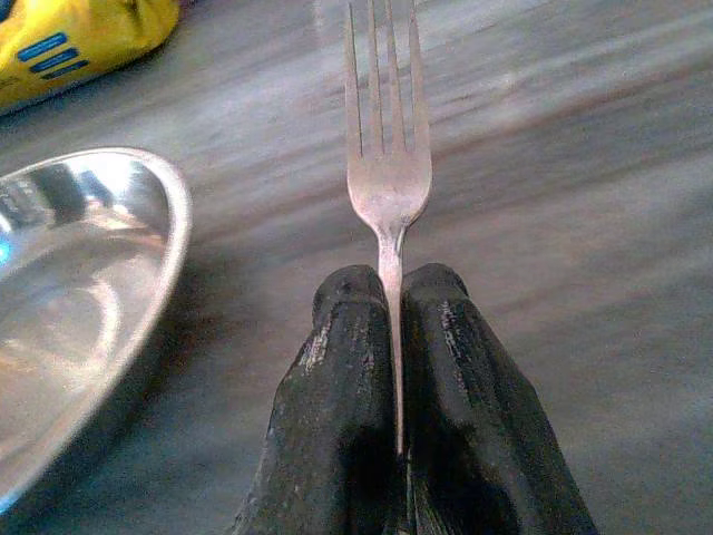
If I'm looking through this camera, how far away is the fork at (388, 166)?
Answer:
0.132 m.
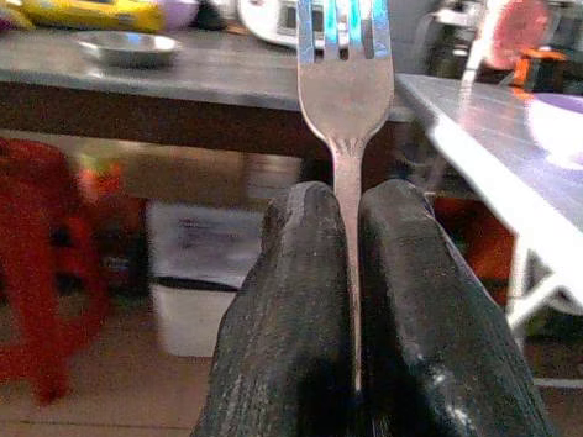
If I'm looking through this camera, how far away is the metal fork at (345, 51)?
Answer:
0.123 m.
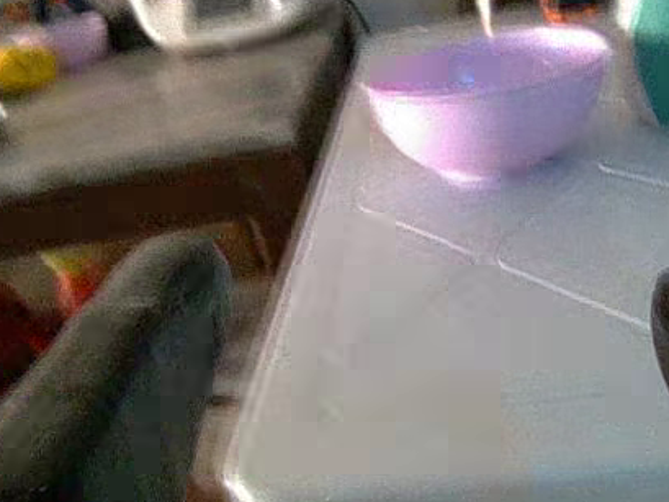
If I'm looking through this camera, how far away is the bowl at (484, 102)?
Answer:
0.314 m.
